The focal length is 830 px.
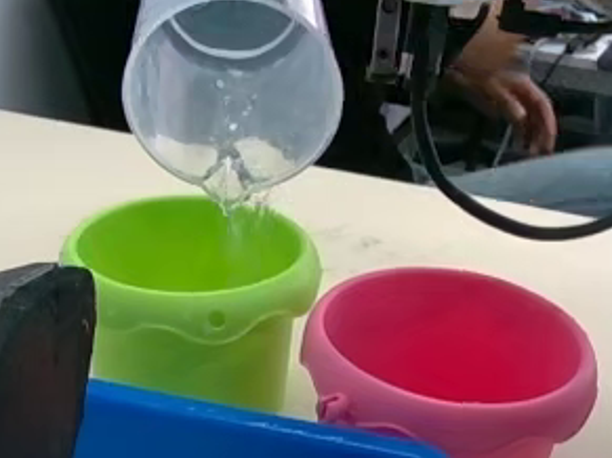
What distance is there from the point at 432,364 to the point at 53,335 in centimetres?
27.2

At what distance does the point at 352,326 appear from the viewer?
1.051 ft

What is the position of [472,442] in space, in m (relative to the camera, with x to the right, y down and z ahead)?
(0.052, 0.067, 0.251)

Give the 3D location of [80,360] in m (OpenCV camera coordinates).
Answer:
(-0.026, 0.015, 0.092)

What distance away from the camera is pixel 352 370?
0.873 ft

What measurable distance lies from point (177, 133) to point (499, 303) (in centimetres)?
15.3

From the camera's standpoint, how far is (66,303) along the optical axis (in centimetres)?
8.6

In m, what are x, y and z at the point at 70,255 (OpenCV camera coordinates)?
(-0.092, 0.011, 0.324)

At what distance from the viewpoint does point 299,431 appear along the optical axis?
0.822 feet

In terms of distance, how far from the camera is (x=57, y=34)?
3.161 ft

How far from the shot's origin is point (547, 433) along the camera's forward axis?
0.26 metres

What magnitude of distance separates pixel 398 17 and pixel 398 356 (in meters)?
0.13

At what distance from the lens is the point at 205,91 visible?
0.36 meters

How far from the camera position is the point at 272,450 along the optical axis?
25.2 cm

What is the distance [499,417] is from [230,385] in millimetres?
113

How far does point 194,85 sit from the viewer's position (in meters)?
0.36
